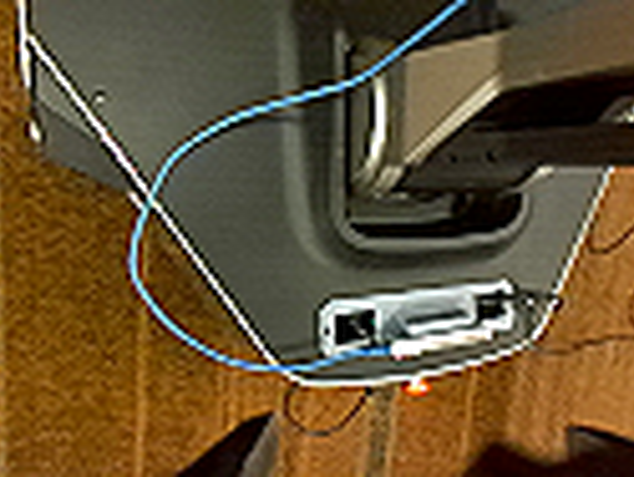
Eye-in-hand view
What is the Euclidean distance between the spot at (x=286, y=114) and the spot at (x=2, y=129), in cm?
43.8 centimetres.

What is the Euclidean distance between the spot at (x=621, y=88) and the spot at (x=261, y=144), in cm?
25.2 centimetres.

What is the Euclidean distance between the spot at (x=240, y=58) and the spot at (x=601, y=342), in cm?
106.5 centimetres.

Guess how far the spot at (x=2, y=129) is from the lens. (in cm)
60.5 centimetres.

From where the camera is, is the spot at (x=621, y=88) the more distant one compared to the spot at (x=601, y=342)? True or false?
False.

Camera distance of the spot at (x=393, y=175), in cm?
34.3 centimetres.

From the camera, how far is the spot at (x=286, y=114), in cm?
37.5 centimetres.

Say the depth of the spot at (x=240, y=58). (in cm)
37.5 centimetres.

